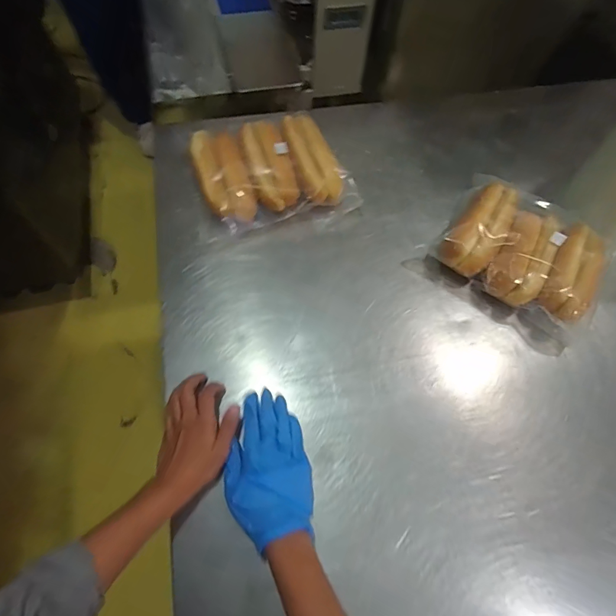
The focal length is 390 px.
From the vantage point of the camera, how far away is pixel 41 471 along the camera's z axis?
4.442ft

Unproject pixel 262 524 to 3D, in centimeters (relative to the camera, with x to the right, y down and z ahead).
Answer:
(-4.8, 22.8, 41.0)

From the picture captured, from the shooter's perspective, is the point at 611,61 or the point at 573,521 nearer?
the point at 573,521

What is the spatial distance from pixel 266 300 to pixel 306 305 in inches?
2.38

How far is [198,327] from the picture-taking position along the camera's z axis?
1.827 feet

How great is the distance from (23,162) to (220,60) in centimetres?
81.9

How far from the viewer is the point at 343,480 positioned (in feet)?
1.554

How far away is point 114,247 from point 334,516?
1.670m

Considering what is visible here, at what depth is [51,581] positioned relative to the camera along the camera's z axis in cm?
31.5

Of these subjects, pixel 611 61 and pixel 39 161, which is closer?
pixel 611 61

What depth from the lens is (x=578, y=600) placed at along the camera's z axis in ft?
1.421

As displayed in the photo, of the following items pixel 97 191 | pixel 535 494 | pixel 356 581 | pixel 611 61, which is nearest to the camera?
pixel 356 581

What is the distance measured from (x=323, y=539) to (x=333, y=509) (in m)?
0.033

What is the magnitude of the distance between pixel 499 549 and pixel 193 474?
1.173ft

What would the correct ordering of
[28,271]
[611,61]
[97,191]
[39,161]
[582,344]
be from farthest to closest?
[97,191]
[28,271]
[39,161]
[611,61]
[582,344]

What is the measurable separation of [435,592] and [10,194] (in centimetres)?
150.7

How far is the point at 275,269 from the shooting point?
0.608 metres

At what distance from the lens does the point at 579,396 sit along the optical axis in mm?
527

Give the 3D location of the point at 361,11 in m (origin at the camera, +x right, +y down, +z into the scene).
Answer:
(0.124, -0.686, 0.901)

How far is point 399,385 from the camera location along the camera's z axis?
0.522 m

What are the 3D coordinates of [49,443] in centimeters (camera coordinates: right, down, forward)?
(-92.6, 48.5, 139.6)

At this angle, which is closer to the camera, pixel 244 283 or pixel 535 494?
pixel 535 494

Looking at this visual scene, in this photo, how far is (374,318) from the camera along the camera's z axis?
0.570m
